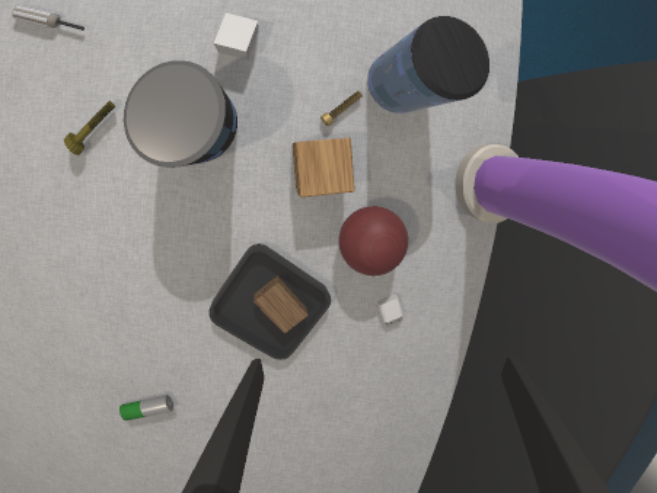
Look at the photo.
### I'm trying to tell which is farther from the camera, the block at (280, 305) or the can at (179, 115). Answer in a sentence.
Comparing the block at (280, 305) with the can at (179, 115), the object at greater depth is the block.

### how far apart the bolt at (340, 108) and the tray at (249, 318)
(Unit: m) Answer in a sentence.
Measured point to point, the bolt at (340, 108) and the tray at (249, 318) are 0.232 m apart.

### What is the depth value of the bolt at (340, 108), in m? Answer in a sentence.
In camera coordinates, the bolt at (340, 108) has a depth of 0.327 m.

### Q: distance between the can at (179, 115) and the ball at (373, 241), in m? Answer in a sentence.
As the crow flies, the can at (179, 115) to the ball at (373, 241) is 0.185 m.

